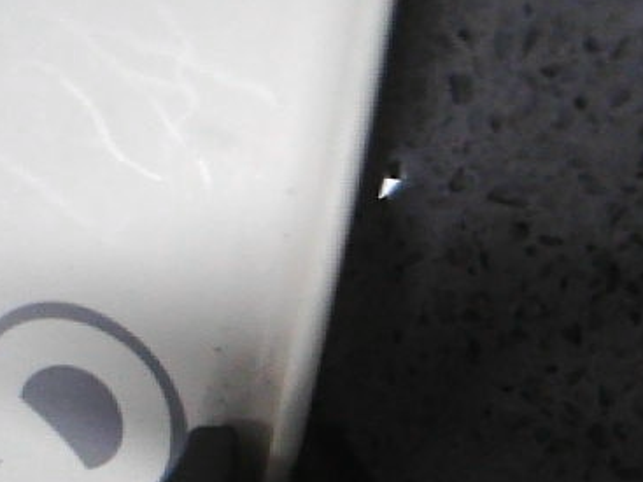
Between pixel [81, 389] and pixel [459, 190], the one that comes first in depth is pixel [459, 190].
Looking through the camera, pixel [170, 307] is about 4.8 inches away.
As the crow flies, pixel [622, 458] to pixel [353, 283] is 1.6 inches.
The camera's distance to pixel [353, 283] comes out to 4.5 inches.
Pixel [621, 239] sits 4.1 inches from the camera.
The estimated depth of pixel [149, 286] from the camera is 4.8 inches.
The estimated depth of pixel [622, 458] from the camera is 4.4 inches.
